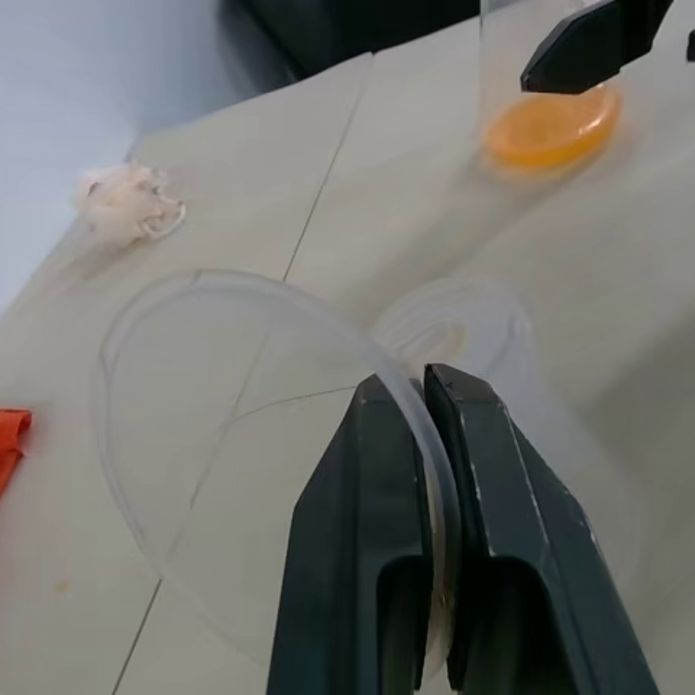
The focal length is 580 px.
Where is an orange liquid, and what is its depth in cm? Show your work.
Position in the image: (549, 128)
Edge pixels: (484, 141), (616, 125)
Apparent span = √((616 - 484)² + (141 - 125)²) = 133 px
Real span ≈ 9.3 cm
Depth = focal length × real span / apparent span = 580 × 9.3 / 133 = 40.6 cm
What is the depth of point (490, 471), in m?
0.065
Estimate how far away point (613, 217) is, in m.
0.328
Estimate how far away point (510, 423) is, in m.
0.072
